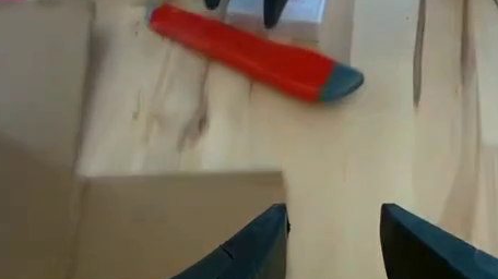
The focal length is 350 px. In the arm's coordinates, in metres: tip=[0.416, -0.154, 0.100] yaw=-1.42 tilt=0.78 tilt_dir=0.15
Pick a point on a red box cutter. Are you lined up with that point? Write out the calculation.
Red box cutter: at (317, 80)
Going straight down, the gripper lands at: (310, 270)
Offset right in the picture ≈ 0.005 m
Offset up in the picture ≈ 0.115 m
Picture right, in the arm's axes = (cos(yaw), sin(yaw)) = (cos(-1.42), sin(-1.42)) = (0.150, -0.989)
Picture up, in the arm's axes = (-sin(yaw), cos(yaw)) = (0.989, 0.150)
Move = offset right · picture right + offset up · picture up = 0.005 · (0.150, -0.989) + 0.115 · (0.989, 0.150) = (0.114, 0.012) m
New position = tip + move = (0.416, -0.154) + (0.114, 0.012) = (0.530, -0.142) m
Distance to move = √(0.114² + 0.012²) = 0.115 m
Lined up (within 0.02 m)? 0.115 ≥ 0.02, so no
